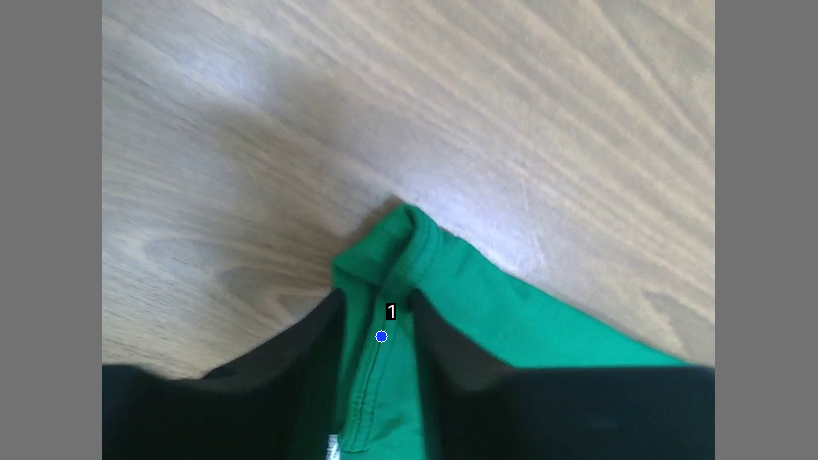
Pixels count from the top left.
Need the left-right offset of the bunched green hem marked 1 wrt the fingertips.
0.1 centimeters to the right
